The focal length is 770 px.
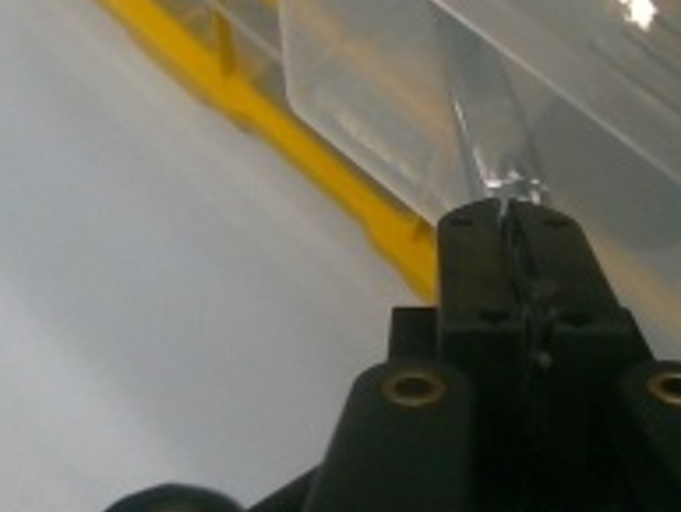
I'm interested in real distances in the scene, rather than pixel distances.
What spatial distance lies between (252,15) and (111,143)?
12.7 cm

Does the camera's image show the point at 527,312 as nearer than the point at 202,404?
Yes

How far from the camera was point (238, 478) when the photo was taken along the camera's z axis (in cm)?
32.5

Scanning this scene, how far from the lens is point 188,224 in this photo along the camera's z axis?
1.209 ft

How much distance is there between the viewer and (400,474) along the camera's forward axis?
6.3 cm

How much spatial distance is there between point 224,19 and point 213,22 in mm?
10

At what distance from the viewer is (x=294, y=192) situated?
376 millimetres

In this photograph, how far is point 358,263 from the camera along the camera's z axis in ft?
1.189

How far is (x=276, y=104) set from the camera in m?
0.363

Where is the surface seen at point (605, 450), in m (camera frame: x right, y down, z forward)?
(0.027, 0.020, 0.077)

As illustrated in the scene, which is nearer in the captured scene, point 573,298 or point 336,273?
point 573,298

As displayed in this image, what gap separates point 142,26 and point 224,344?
0.162 m

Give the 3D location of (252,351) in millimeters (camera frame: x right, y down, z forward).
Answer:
(-37, 42, 345)

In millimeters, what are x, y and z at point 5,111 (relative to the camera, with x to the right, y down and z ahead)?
(-161, -71, 389)

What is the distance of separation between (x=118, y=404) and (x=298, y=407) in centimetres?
7.5

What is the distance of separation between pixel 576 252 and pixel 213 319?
0.269 meters

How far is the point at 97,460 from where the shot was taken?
0.327 meters

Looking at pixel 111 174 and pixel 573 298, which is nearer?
pixel 573 298

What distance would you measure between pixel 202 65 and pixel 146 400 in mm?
158

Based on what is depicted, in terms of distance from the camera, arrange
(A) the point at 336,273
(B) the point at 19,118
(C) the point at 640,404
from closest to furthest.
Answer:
1. (C) the point at 640,404
2. (A) the point at 336,273
3. (B) the point at 19,118

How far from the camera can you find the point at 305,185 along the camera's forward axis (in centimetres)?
37.8

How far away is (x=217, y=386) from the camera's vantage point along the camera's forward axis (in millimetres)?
339

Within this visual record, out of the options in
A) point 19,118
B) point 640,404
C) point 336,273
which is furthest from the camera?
point 19,118
